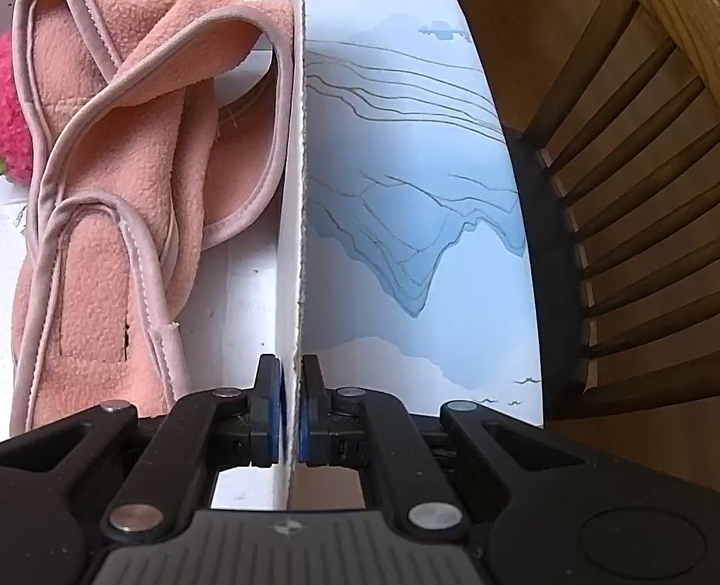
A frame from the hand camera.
> Looking at this photo, what's the depth of the spot at pixel (x=614, y=132)? Say it as you would aloud.
forty-six inches
> How far away does the spot at pixel (x=233, y=30) sit from the point where this was shot? Say it as you would aloud.
six inches
> Guess how far the spot at pixel (x=171, y=103) is from the lens. Say it as you would aloud.
seven inches
> I need the depth offset of the spot at pixel (x=152, y=283) relative to the spot at pixel (x=103, y=464), please. Say it as you would aloud.
four inches
> Please tell me the depth of the spot at pixel (x=642, y=361) as seen from the camera. Say it as you would aloud.
thirty-nine inches
> What distance separates the spot at pixel (x=565, y=373) from the camera? Say it as you would aloud.
twenty-three inches
